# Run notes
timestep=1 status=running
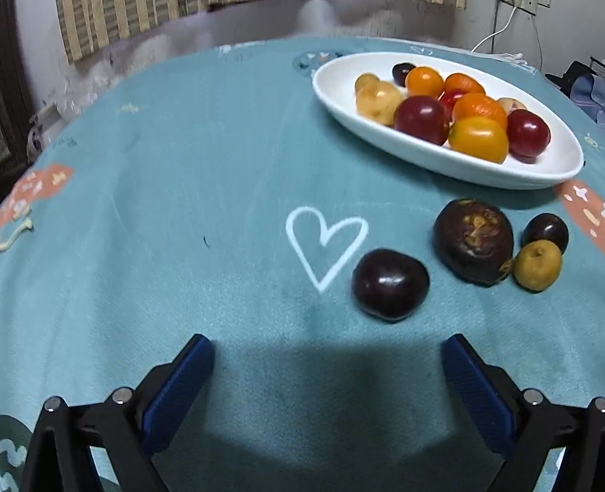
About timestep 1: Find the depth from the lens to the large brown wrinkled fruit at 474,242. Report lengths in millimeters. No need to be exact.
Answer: The large brown wrinkled fruit at 474,242 appears at a camera distance of 112 millimeters.
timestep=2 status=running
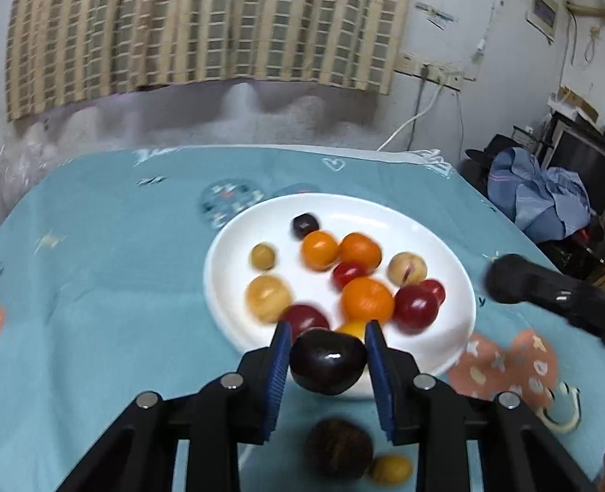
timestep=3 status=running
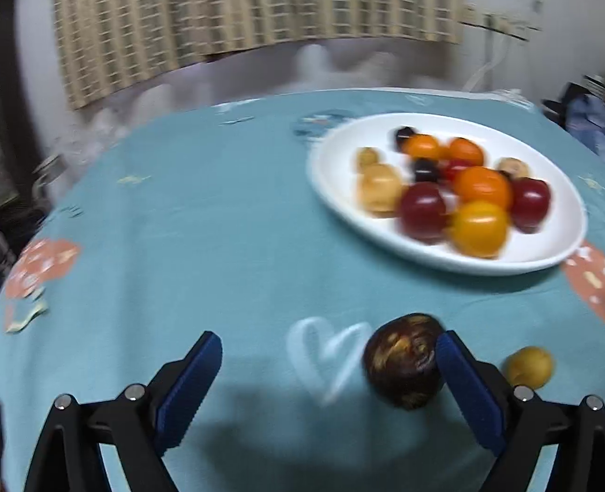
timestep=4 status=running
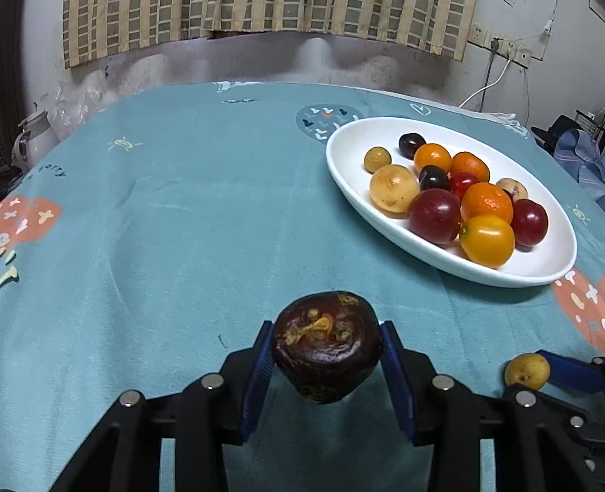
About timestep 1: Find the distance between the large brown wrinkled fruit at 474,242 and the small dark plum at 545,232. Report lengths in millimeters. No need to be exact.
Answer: The 3D distance between the large brown wrinkled fruit at 474,242 and the small dark plum at 545,232 comes to 56 millimeters.
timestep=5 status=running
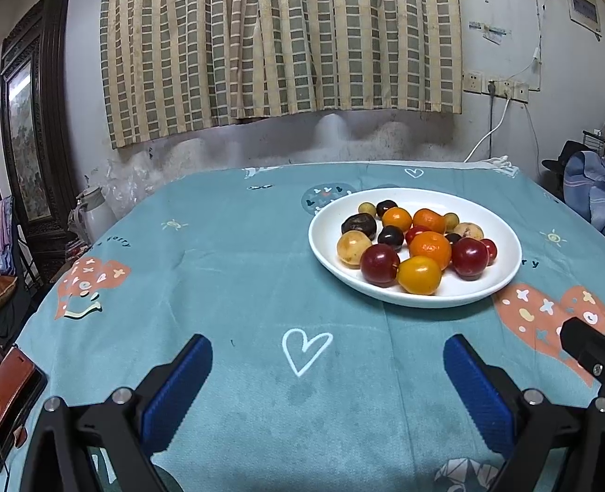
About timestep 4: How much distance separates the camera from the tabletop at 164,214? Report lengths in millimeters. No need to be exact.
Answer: The image puts the tabletop at 164,214 at a depth of 200 millimeters.
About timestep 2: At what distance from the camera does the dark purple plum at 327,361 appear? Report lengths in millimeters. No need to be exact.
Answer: The dark purple plum at 327,361 is at a depth of 104 millimeters.
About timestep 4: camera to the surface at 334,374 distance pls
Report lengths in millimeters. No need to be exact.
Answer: The distance between the lens and the surface at 334,374 is 97 millimeters.
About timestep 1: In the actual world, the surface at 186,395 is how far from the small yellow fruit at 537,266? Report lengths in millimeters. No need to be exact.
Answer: As the crow flies, the surface at 186,395 to the small yellow fruit at 537,266 is 161 millimeters.
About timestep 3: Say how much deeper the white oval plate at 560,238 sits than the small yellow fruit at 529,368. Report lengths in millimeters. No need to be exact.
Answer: The depth of the white oval plate at 560,238 minus the depth of the small yellow fruit at 529,368 comes out to 53 millimeters.
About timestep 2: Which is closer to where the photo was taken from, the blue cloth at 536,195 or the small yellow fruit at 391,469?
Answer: Checking the blue cloth at 536,195 against the small yellow fruit at 391,469, the one with less depth is the small yellow fruit.
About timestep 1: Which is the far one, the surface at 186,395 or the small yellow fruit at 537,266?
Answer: From the camera's viewpoint, the farther of the surface at 186,395 and the small yellow fruit at 537,266 is the small yellow fruit at 537,266.
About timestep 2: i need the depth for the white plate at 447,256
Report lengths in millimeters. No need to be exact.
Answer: The distance between the camera and the white plate at 447,256 comes out to 289 millimeters.
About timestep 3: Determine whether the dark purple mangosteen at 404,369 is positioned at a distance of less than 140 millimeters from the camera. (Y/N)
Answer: Y.
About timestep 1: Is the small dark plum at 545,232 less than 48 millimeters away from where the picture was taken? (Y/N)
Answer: N.
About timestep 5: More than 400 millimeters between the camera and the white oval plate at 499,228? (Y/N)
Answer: N.
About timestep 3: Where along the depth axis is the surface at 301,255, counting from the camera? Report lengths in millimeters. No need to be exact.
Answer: The surface at 301,255 has a depth from the camera of 198 millimeters.
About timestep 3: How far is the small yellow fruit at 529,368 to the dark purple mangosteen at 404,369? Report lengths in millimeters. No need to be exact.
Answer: The Euclidean distance from the small yellow fruit at 529,368 to the dark purple mangosteen at 404,369 measures 69 millimeters.
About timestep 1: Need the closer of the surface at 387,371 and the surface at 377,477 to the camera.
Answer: Between the surface at 387,371 and the surface at 377,477, the lens is nearest to the surface at 377,477.
